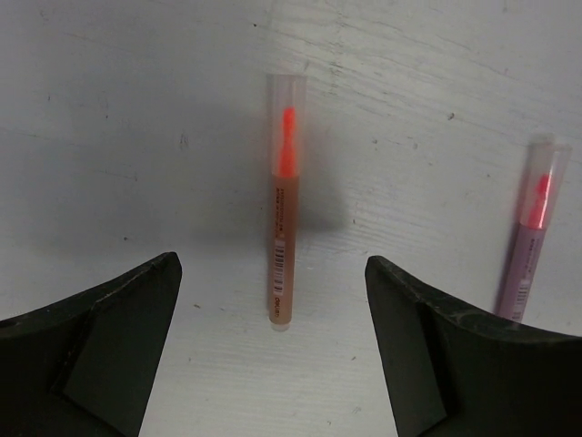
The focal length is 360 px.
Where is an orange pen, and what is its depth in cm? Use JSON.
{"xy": [287, 86], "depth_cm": 13.9}
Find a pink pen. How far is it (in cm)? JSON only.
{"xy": [550, 158], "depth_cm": 16.1}
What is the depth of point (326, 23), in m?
0.132
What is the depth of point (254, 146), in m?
0.147
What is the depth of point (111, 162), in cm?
14.4
